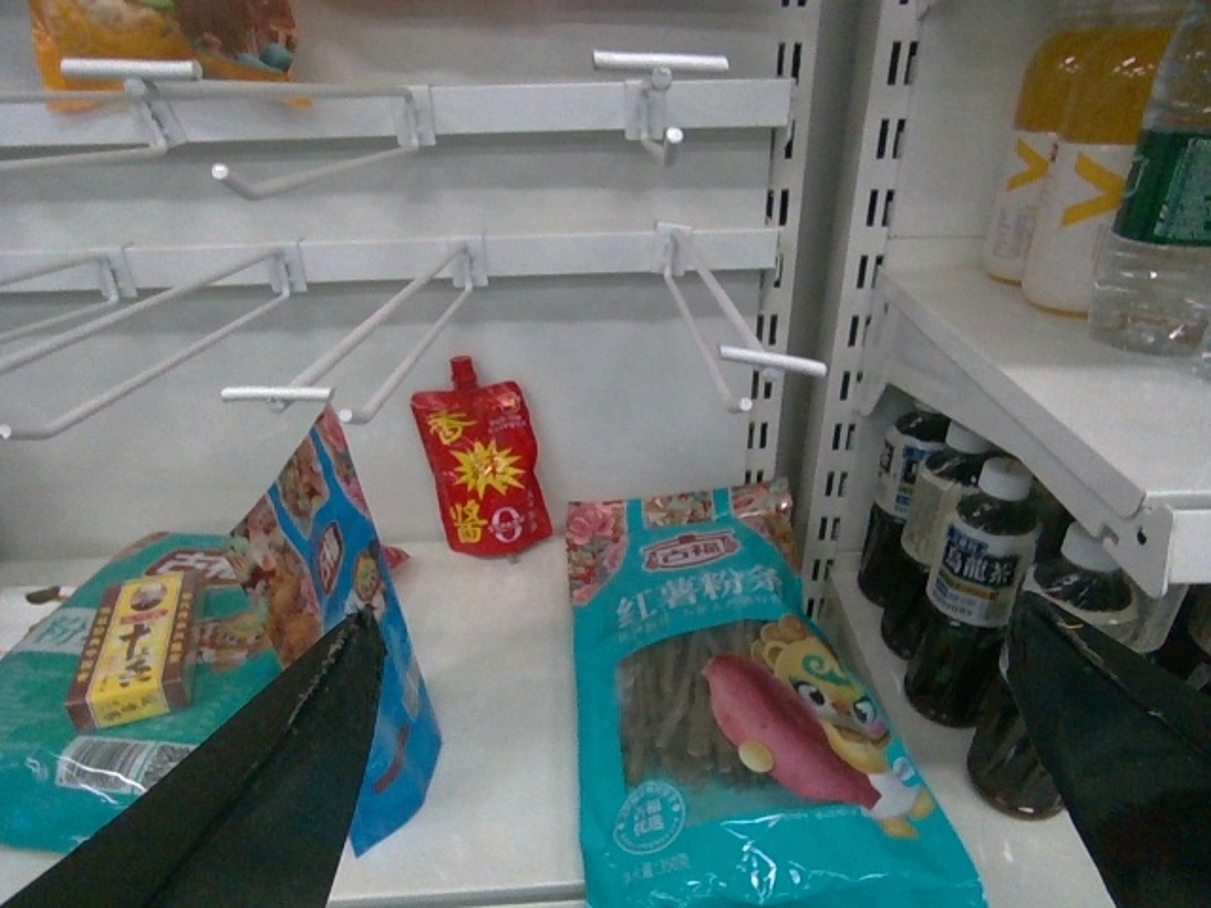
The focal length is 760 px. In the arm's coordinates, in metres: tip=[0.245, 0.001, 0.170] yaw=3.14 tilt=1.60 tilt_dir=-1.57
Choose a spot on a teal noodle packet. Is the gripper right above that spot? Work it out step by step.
Teal noodle packet: pixel (750, 717)
Spot straight below the gripper: below the picture
Gap right in the picture ≈ 0.063 m
Gap up in the picture ≈ 0.242 m
Picture right, in the arm's axes = (cos(yaw), sin(yaw)) = (cos(3.14), sin(3.14)) = (-1.000, 0.002)
Picture up, in the arm's axes = (-sin(yaw), cos(yaw)) = (-0.002, -1.000)
Move = gap right × picture right + gap up × picture up = 0.063 × (-1.000, 0.002) + 0.242 × (-0.002, -1.000) = (-0.063, -0.242) m
Goal = tip + move = (0.245, 0.001) + (-0.063, -0.242) = (0.182, -0.241) m
Length of the move = √((-0.063)² + (-0.242)²) = 0.250 m
Lined up (within 0.02 m)? 0.250 ≥ 0.02, so no
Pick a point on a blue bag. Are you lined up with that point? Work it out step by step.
Blue bag: pixel (400, 704)
Spot straight below the gripper: below the picture
Gap right in the picture ≈ -0.141 m
Gap up in the picture ≈ 0.245 m
Picture right, in the arm's axes = (cos(yaw), sin(yaw)) = (cos(3.14), sin(3.14)) = (-1.000, 0.002)
Picture up, in the arm's axes = (-sin(yaw), cos(yaw)) = (-0.002, -1.000)
Move = gap right × picture right + gap up × picture up = -0.141 × (-1.000, 0.002) + 0.245 × (-0.002, -1.000) = (0.141, -0.245) m
Goal = tip + move = (0.245, 0.001) + (0.141, -0.245) = (0.386, -0.244) m
Length of the move = √(0.141² + (-0.245)²) = 0.283 m
Lined up (within 0.02 m)? 0.283 ≥ 0.02, so no
